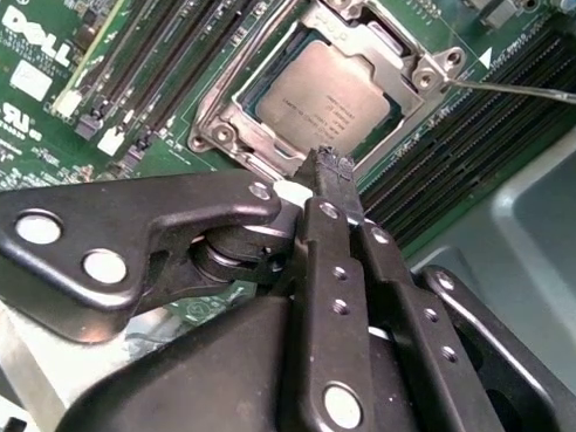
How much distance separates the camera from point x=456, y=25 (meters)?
0.173 m
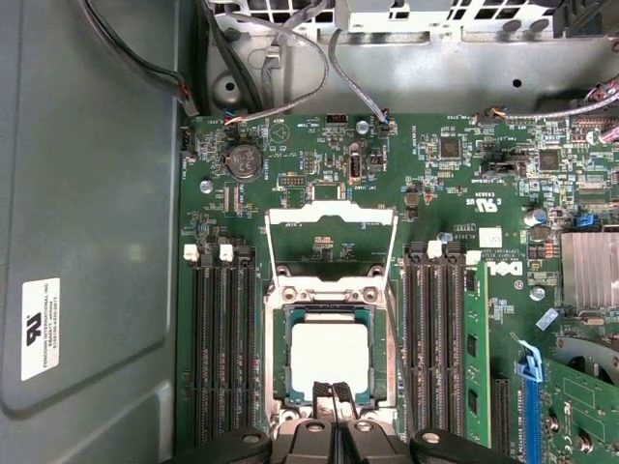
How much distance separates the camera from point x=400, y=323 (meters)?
0.221 m
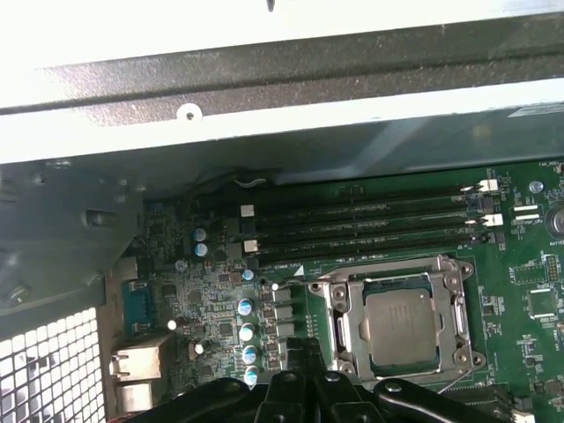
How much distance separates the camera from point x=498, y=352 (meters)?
0.213 m
